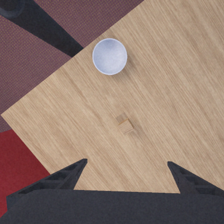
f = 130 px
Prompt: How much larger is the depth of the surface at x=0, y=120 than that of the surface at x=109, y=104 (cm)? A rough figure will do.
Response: 90 cm

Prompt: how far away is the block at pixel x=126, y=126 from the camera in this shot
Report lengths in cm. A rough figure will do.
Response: 37 cm

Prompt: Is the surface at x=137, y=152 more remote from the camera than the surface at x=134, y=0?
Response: no

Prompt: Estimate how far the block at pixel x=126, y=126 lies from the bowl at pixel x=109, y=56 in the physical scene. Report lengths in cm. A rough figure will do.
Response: 21 cm

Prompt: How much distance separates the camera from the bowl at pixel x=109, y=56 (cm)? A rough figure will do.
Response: 38 cm

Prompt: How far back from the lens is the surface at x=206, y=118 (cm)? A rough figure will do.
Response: 36 cm

